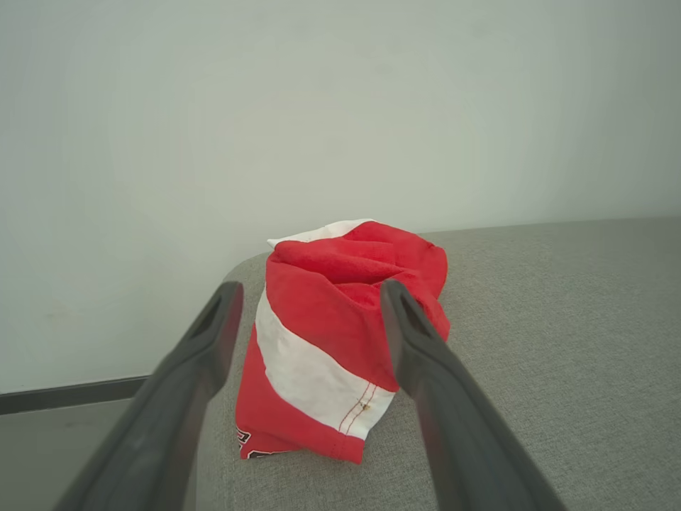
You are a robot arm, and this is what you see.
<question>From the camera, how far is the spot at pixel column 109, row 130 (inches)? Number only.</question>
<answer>14.9</answer>
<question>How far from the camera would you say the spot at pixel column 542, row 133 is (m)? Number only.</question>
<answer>0.459</answer>
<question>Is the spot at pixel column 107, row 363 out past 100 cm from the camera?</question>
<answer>no</answer>
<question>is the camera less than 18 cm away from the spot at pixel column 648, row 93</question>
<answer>no</answer>
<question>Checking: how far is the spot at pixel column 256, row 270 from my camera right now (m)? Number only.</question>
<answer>0.366</answer>
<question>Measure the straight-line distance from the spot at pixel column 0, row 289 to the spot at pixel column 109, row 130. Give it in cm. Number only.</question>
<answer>30.4</answer>
